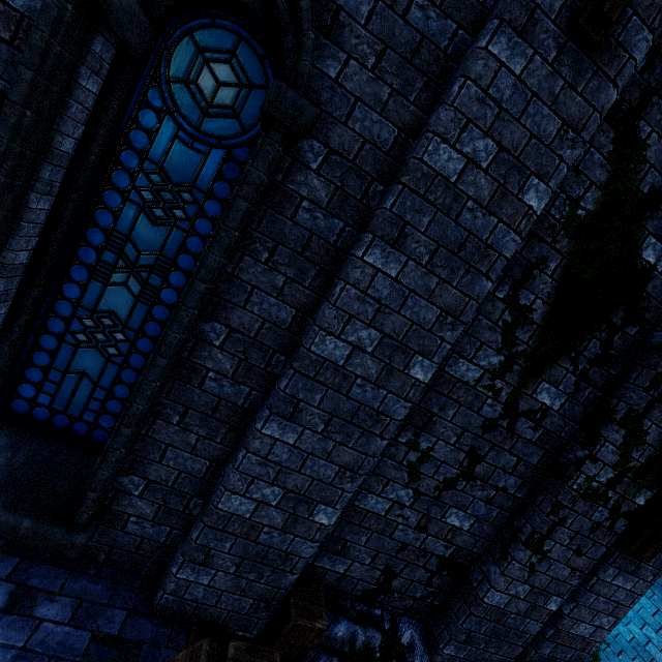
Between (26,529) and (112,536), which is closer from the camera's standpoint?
(26,529)

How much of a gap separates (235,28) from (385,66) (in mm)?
1176

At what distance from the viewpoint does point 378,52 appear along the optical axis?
223 cm

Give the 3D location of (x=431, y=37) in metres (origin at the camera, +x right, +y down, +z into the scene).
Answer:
(0.69, -2.00, 2.26)

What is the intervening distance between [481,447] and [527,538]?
1.03m

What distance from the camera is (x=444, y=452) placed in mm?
3174

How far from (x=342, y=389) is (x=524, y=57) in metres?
2.51

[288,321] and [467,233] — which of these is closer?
[467,233]

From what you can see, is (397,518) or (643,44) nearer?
(643,44)

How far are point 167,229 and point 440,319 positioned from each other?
2.31 metres

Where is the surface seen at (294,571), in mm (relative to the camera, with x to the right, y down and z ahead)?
(-323, 2114, 2910)

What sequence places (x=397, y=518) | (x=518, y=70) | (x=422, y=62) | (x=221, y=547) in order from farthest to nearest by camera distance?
(x=397, y=518)
(x=221, y=547)
(x=422, y=62)
(x=518, y=70)

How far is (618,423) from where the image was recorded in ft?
10.0

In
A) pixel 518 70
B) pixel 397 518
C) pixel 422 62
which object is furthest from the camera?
pixel 397 518

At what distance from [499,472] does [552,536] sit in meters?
0.79

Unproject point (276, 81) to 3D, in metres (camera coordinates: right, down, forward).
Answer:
(-0.32, -1.46, 1.94)

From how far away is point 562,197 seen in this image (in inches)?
106

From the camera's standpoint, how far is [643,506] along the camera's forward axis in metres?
3.46

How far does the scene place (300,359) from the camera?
2.43 metres

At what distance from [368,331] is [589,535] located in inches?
128

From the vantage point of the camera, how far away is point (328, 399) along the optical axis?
8.30ft

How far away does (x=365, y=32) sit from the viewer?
2193 millimetres

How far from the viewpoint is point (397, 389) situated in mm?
2594
